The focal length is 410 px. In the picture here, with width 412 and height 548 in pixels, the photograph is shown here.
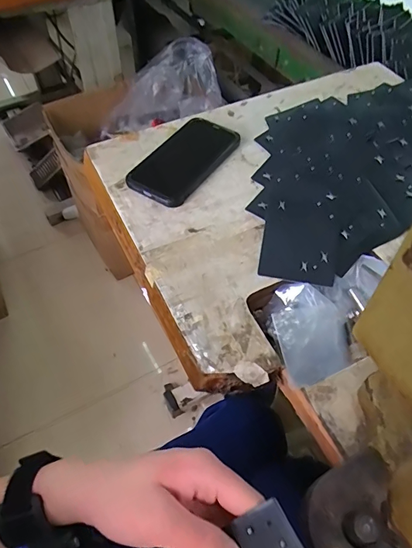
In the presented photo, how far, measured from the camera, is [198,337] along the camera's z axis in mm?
377

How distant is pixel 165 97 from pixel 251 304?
0.905 metres

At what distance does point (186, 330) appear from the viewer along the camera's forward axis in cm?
38.2

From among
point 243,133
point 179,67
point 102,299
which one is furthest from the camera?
point 102,299

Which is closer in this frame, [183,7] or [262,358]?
[262,358]

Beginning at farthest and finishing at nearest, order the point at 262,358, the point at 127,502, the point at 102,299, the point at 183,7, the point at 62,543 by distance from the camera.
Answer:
the point at 183,7 > the point at 102,299 > the point at 262,358 > the point at 62,543 > the point at 127,502

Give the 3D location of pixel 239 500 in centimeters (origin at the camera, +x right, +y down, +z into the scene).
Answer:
(2.1, 14.3, 26.1)

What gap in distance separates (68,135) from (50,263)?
0.504 meters

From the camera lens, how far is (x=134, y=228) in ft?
1.499

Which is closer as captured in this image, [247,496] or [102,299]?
[247,496]

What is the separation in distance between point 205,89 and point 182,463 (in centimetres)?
108.7

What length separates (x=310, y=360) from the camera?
37.5 cm

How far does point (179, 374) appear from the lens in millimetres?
1162

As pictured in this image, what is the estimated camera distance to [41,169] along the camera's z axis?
1.672 meters

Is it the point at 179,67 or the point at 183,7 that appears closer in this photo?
the point at 179,67

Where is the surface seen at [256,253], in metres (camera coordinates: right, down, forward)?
(0.053, -0.022, 0.435)

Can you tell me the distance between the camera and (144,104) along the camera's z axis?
3.685 ft

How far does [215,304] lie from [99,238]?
35.83 inches

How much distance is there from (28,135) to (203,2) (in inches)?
37.77

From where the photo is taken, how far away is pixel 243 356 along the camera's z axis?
36.6 cm

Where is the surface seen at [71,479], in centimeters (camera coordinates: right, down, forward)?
(-8.8, 13.5, 27.1)

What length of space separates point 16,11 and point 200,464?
3.943ft

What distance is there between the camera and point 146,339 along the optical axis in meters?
1.488
